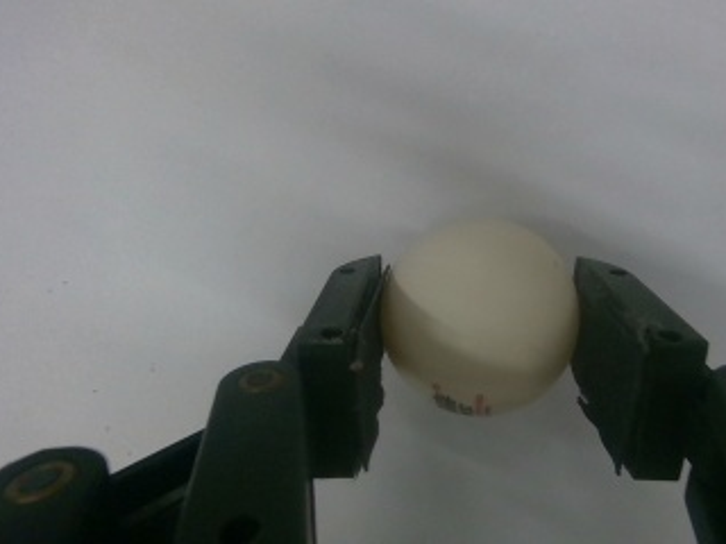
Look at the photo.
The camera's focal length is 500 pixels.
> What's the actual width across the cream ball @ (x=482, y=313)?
3.6 cm
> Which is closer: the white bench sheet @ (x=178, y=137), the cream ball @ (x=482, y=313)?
the cream ball
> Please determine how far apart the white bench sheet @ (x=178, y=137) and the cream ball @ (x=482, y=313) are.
10.8 cm
